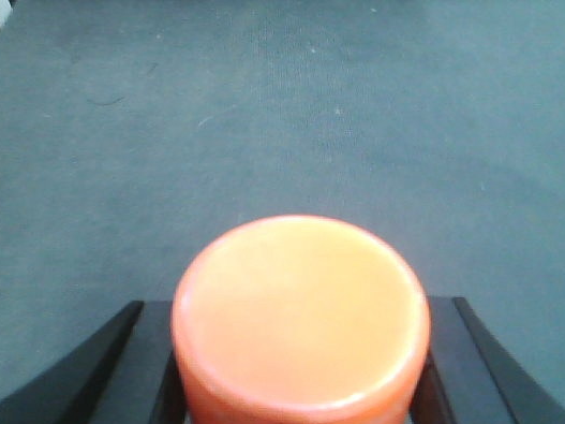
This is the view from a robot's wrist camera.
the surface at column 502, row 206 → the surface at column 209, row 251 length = 44.9 centimetres
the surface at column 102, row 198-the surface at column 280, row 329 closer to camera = the surface at column 280, row 329
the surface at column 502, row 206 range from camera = 50.1 centimetres
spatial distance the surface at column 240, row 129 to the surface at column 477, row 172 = 24.7 centimetres
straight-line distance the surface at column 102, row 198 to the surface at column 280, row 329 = 45.6 centimetres
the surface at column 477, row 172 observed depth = 52.7 centimetres
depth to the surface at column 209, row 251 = 11.1 centimetres
